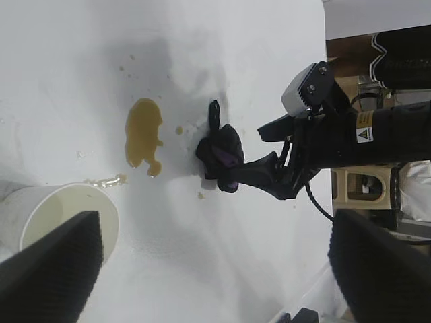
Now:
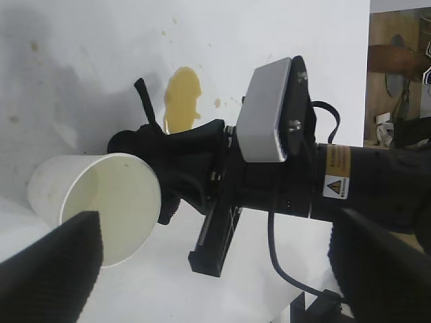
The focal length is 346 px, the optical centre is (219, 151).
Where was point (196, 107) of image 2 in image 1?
[158, 135]
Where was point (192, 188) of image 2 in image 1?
moved
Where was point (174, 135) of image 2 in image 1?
moved
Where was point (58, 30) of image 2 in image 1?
[20, 73]
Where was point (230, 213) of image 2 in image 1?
moved
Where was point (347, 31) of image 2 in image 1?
[301, 56]
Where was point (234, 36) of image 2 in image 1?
[190, 67]
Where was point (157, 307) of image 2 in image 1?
out of view
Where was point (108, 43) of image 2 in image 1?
[68, 81]
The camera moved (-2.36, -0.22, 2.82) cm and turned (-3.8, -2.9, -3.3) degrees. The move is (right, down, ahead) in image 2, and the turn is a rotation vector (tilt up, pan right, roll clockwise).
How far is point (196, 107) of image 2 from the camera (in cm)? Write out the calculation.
Same point in image 1: (158, 135)
Lens distortion: small
Without the rotation = (158, 135) rotated by (3.8, 2.9, 3.3) degrees = (177, 109)
Shift in x = 177 - 196 = -19 px
Pixels from centre = 177 - 219 = -42 px
Depth = (focal length · move right - pixels from centre · move ahead) / shift = (346 · (-2.36) - (-42) · 2.82) / (-19) = (-816.56 - (-118.44)) / (-19) = -698.12 / (-19) = 36.7 cm
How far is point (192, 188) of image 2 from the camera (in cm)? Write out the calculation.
Same point in image 1: it moved, so can't triangulate
Depth by eye ≈ 23.1 cm
